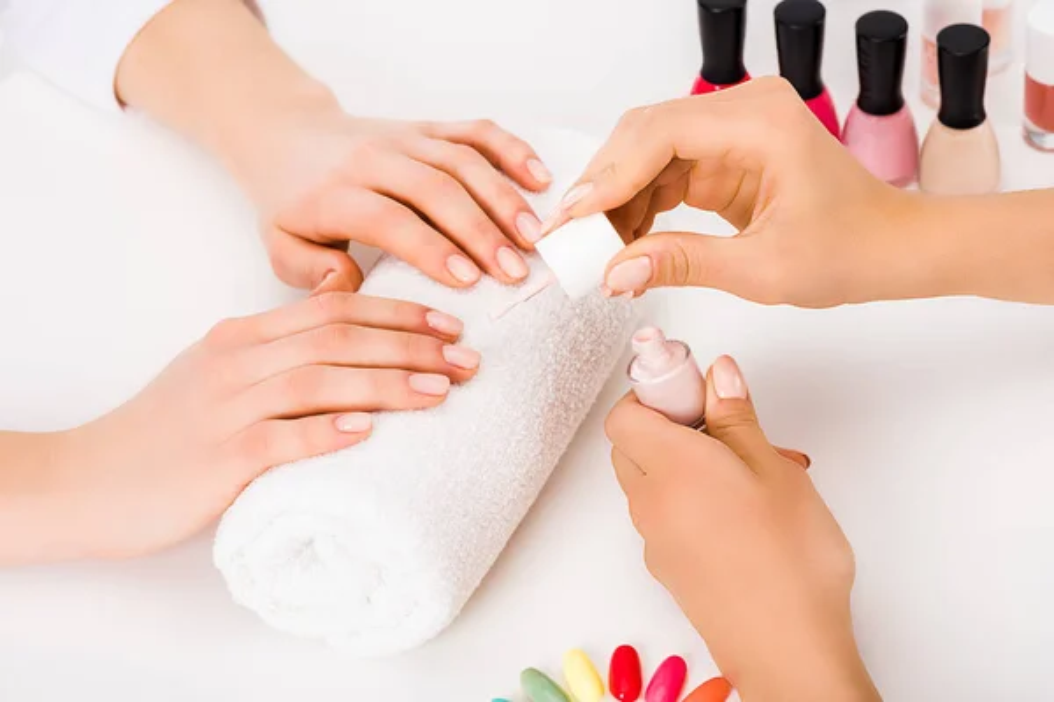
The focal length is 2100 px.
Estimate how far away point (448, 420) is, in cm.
80.6
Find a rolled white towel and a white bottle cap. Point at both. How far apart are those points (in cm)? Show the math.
Rolled white towel: at (425, 467), depth ≈ 79.0 cm
White bottle cap: at (580, 253), depth ≈ 79.6 cm
Gap across the image ≈ 10.0 cm
Depth gap = 79.6 - 79.0 = 0.6 cm
Total distance = sqrt(gap across the image^2 + depth gap^2) = sqrt(10.0^2 + 0.6^2) = 10.0 cm
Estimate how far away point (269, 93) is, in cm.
99.0
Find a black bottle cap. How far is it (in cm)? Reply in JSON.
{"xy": [961, 74], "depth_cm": 91.7}
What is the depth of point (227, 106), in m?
0.992
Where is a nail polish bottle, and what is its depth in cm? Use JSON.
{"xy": [882, 102], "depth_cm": 94.6}
